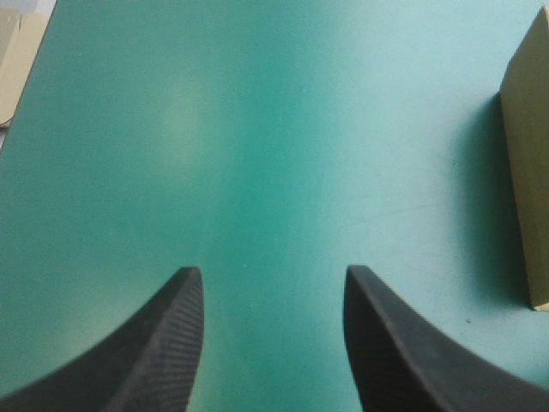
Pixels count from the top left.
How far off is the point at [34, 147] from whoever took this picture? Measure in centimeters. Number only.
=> 36.4
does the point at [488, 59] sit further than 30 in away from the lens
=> No
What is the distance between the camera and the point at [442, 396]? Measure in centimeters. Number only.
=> 6.1
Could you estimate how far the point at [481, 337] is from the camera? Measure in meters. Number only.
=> 0.287
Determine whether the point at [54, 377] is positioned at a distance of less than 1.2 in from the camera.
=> No
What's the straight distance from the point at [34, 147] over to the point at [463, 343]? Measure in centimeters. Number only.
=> 36.4
